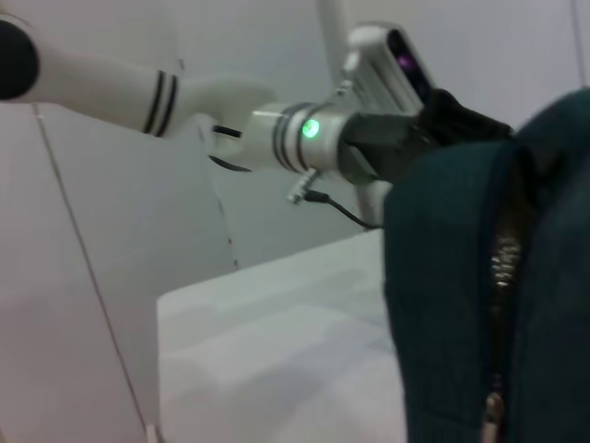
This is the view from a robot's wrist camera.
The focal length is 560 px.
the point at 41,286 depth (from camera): 1.54 meters
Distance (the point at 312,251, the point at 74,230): 0.96 meters
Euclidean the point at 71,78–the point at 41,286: 1.26 meters
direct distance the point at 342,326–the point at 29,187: 1.23 meters
